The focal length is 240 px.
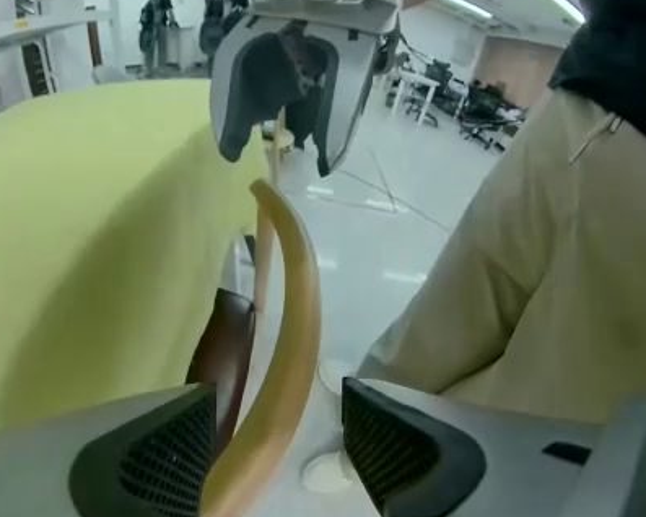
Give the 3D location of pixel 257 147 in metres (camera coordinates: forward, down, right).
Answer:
(0.466, -0.230, -0.127)

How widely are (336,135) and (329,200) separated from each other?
149.5 centimetres

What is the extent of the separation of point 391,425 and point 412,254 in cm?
145.4

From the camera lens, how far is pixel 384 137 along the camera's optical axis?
275.0 cm

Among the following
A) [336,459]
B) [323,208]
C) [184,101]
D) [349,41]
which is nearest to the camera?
[349,41]

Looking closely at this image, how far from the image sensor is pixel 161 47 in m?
2.964

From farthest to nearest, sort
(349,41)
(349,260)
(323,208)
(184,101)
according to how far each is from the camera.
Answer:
(323,208) → (349,260) → (184,101) → (349,41)

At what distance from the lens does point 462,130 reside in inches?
168.97

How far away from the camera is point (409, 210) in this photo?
5.740ft

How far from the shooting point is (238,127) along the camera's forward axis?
0.478 ft

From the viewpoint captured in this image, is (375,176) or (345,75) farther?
(375,176)

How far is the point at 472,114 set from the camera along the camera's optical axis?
168.85 inches

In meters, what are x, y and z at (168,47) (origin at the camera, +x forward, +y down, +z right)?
(3.026, -3.824, -2.551)

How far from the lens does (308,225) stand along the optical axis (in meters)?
1.383

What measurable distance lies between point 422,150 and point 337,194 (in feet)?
5.733

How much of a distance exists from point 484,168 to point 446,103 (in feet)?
9.320

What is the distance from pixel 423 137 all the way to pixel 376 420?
381.9 cm

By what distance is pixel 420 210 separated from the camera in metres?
1.790

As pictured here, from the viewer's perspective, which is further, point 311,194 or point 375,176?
point 375,176

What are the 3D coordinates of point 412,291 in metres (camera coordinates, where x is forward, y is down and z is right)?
(1.249, 0.168, 0.458)

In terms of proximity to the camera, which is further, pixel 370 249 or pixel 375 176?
pixel 375 176

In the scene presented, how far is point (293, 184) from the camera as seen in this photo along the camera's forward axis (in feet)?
5.372

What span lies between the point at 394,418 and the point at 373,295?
1.135 meters
